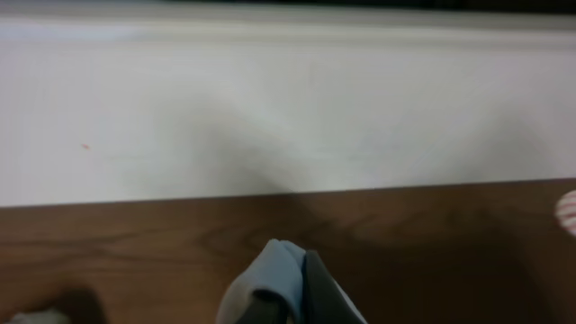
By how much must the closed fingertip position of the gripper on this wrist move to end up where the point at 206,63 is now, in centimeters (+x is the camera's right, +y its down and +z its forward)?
(-11.0, -16.6, 29.3)

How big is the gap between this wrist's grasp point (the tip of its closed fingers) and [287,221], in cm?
52.0

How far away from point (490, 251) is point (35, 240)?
35.22 inches

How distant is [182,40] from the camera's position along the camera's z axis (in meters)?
0.36

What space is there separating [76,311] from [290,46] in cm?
53.5

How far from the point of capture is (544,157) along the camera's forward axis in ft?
2.17

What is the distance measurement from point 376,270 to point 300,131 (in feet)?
0.99

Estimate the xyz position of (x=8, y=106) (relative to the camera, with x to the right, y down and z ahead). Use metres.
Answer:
(-0.392, -0.078, 0.403)

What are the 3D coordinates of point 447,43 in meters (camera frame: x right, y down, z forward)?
(0.222, -0.168, 0.409)

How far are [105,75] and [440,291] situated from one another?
653mm

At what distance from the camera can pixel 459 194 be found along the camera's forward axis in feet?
2.25

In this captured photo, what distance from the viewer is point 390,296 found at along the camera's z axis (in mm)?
527

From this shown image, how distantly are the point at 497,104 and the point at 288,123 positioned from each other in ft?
1.22

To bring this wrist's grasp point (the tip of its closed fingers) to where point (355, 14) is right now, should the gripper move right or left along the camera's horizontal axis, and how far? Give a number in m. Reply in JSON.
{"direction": "right", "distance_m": 0.086}

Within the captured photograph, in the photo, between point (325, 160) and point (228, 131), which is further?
point (325, 160)

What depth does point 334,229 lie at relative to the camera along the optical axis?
23.78 inches

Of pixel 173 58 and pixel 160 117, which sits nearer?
pixel 173 58

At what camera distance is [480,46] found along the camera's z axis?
41.7 cm

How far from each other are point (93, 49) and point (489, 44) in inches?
21.00

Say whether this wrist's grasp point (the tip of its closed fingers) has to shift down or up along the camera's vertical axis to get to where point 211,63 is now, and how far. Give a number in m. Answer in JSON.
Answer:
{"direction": "up", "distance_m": 0.166}

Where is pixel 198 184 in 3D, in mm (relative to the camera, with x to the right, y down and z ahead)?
(-184, 43, 587)

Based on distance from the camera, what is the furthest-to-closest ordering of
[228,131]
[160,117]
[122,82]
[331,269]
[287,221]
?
[287,221]
[331,269]
[228,131]
[160,117]
[122,82]

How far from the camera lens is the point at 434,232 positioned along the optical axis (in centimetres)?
61.8

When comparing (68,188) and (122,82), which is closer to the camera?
(122,82)

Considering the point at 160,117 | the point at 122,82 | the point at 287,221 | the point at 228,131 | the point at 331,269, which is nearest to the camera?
the point at 122,82

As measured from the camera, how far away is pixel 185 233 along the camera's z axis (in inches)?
22.55

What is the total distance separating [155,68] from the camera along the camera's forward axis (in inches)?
15.16
